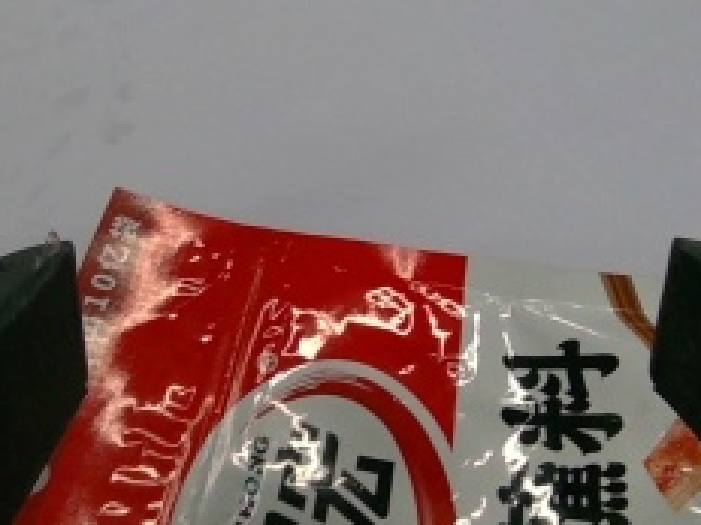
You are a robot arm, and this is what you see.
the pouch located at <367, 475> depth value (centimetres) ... 15.4
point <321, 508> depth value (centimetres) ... 15.0
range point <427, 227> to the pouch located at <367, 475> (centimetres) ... 8.2
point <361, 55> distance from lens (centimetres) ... 25.6
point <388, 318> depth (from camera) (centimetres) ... 17.4
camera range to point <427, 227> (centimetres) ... 20.7
